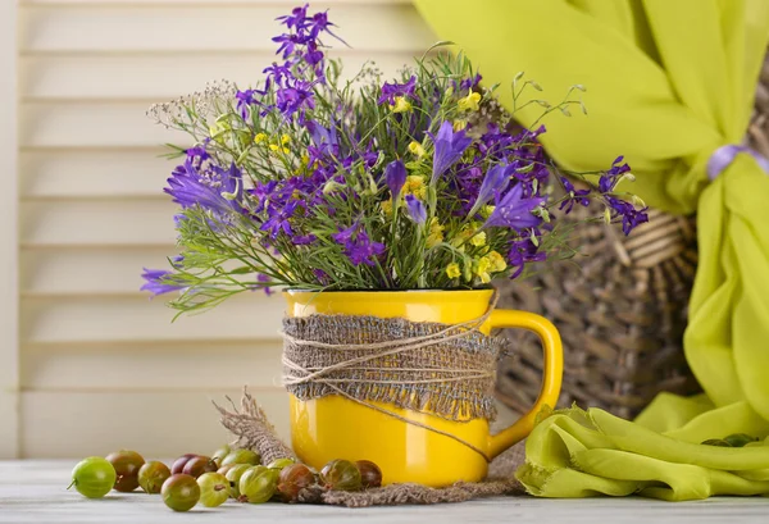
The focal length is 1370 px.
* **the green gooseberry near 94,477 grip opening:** 0.019 m
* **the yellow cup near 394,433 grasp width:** 0.113 m
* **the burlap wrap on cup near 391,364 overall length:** 0.086 m
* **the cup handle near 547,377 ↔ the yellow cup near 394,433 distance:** 0.078 m
